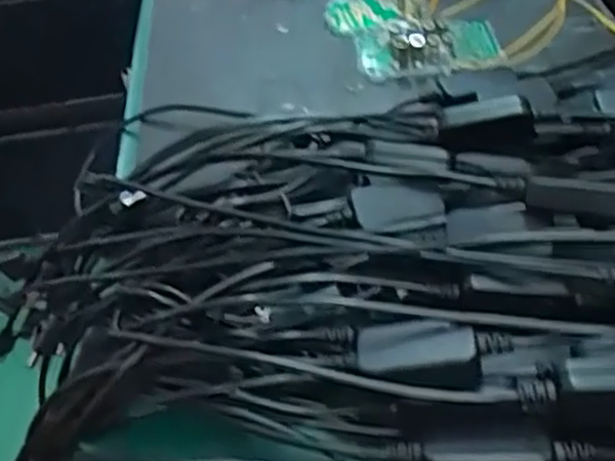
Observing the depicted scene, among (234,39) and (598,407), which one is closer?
(598,407)

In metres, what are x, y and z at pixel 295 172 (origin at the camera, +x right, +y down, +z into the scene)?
(-0.005, -0.028, 0.363)

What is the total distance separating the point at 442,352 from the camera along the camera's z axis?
0.883 feet

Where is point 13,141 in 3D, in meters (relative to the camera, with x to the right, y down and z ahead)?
(-0.447, -0.137, 1.166)

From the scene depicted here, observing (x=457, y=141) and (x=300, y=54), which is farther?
(x=300, y=54)

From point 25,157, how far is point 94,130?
0.13 meters

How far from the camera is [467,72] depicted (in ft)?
1.38

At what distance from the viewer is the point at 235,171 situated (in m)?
0.37

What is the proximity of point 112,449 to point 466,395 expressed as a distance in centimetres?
13.9

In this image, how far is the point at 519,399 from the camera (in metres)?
0.26

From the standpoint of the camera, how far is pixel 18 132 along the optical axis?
1156 mm

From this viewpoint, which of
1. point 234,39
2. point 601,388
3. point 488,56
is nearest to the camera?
point 601,388

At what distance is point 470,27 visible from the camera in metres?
0.46

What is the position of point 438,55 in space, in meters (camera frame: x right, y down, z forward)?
(0.076, -0.102, 0.432)

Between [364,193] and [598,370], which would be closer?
[598,370]

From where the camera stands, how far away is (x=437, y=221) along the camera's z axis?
1.045 ft

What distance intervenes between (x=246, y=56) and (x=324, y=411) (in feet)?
0.84

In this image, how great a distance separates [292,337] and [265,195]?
0.280ft

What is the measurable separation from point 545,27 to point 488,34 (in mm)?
48

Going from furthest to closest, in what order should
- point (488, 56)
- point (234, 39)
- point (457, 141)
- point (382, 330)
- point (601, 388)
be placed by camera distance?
point (234, 39) > point (488, 56) > point (457, 141) > point (382, 330) > point (601, 388)

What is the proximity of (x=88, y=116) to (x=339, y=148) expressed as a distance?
0.84 meters

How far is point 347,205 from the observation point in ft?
1.14

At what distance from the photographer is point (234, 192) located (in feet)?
1.20
